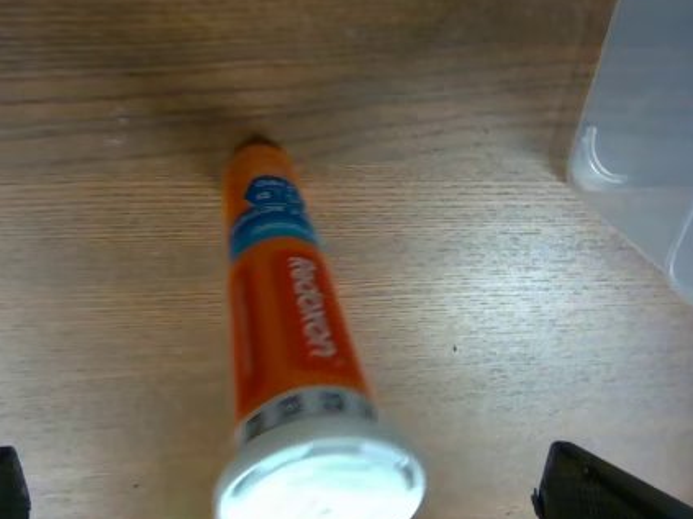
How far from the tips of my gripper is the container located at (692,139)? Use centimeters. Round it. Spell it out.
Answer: Twenty-two centimetres.
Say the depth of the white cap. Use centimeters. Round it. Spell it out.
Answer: Eight centimetres.
